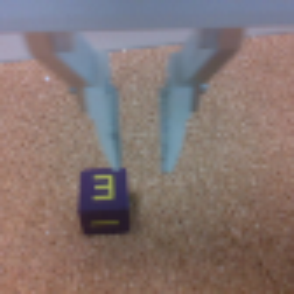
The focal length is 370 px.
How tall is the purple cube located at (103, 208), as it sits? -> Its top is 3.4 centimeters up.
